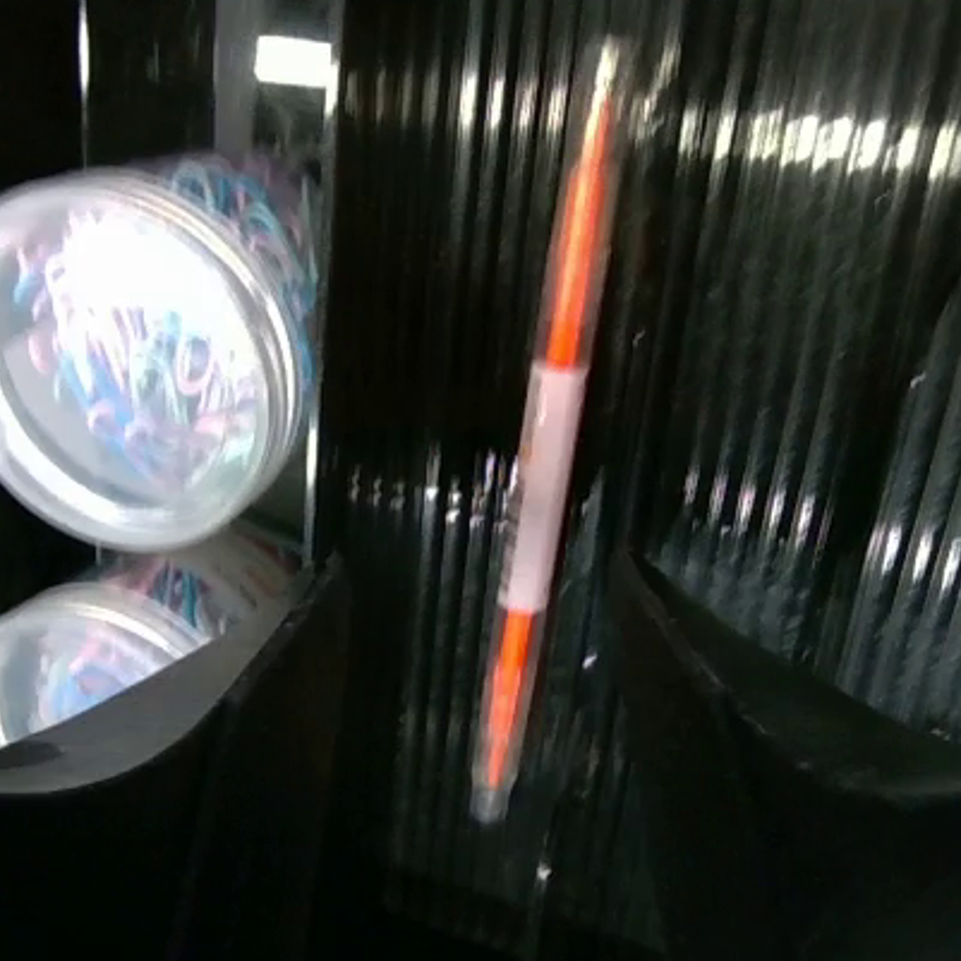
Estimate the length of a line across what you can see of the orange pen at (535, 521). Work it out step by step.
Physical size: about 15.2 cm
Edges: (489, 821), (610, 42)
Size in the image = sqrt((610 - 489)^2 + (821 - 42)^2) = 788 px
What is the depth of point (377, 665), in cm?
19.5
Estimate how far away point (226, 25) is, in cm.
17.2
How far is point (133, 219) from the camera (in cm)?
13.3
